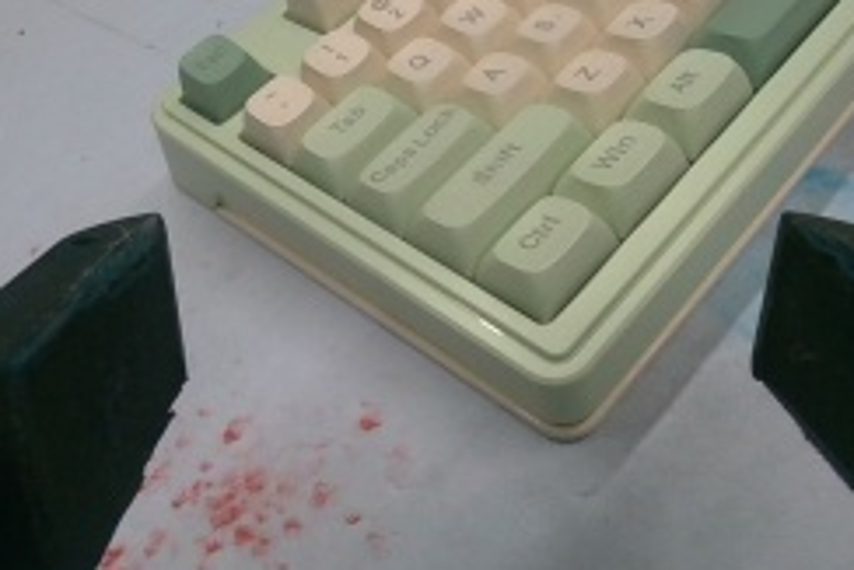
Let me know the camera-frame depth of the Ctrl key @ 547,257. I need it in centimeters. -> About 13.7 cm
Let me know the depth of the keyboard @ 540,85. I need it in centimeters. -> About 16.8 cm
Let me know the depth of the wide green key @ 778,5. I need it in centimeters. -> About 16.0 cm
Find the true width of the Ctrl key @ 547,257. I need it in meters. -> About 0.022 m
